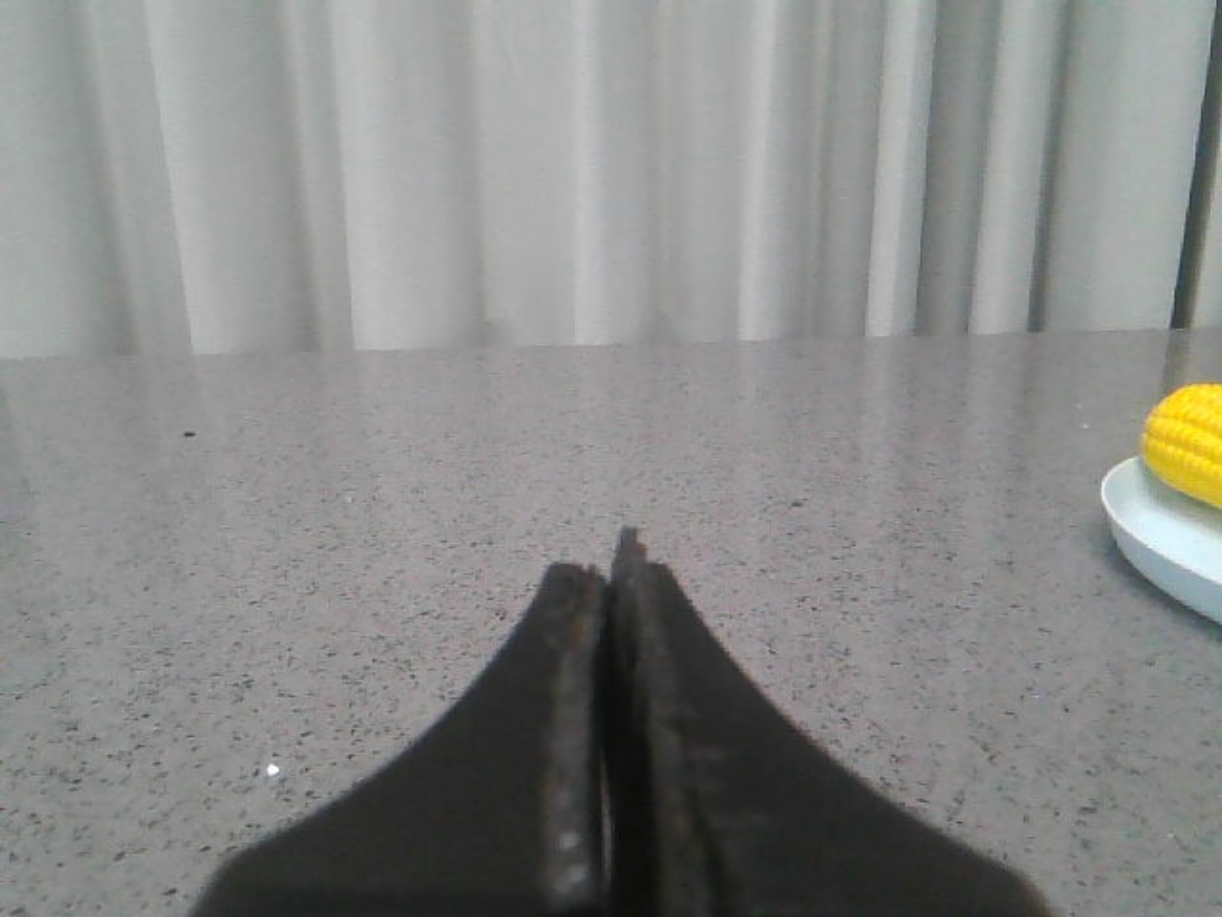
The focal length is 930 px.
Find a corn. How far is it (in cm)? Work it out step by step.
Position in the image: (1180, 440)
Edges: (1181, 388), (1181, 490)
Size in pixels = 490 - 388 = 102 px
Actual size ~ 4.4 cm
Distance = focal length * actual size / size in pixels = 930 * 4.4 / 102 = 40.1 cm
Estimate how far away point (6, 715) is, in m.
0.290
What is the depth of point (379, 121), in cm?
69.4
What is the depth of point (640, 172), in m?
0.722
